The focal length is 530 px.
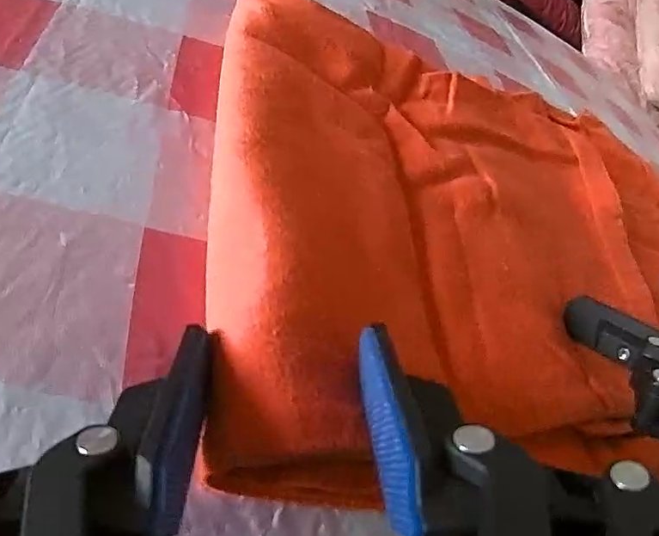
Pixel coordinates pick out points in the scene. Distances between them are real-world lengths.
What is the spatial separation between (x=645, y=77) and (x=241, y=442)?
1.06 m

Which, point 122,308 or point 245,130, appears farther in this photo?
point 245,130

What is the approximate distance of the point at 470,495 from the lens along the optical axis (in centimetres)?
7.4

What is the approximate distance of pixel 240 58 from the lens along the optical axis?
7.52 inches

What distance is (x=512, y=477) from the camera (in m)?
0.07

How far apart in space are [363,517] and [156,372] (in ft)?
0.20

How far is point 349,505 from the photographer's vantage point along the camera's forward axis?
120 mm

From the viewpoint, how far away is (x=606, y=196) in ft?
0.91

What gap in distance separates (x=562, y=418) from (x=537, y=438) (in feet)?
0.04

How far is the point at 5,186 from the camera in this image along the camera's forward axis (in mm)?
127

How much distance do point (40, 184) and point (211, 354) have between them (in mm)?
72

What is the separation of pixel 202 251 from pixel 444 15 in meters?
0.36

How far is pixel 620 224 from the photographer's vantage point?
0.883ft

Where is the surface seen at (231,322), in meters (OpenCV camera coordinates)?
(-0.023, 0.013, 0.124)

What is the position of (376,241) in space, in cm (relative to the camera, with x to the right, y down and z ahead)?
(1.5, -0.8, 16.5)

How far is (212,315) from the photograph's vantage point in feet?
0.42

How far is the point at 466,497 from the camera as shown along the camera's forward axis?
7.3 centimetres

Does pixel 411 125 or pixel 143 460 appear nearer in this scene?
pixel 143 460

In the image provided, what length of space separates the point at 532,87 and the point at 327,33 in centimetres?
24.7

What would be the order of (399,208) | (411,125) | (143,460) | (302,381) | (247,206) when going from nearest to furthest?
(143,460), (302,381), (247,206), (399,208), (411,125)

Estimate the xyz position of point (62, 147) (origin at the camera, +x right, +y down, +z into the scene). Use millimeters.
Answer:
(-82, -36, 145)

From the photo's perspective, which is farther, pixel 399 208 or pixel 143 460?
pixel 399 208

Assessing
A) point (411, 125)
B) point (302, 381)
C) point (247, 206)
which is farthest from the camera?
point (411, 125)
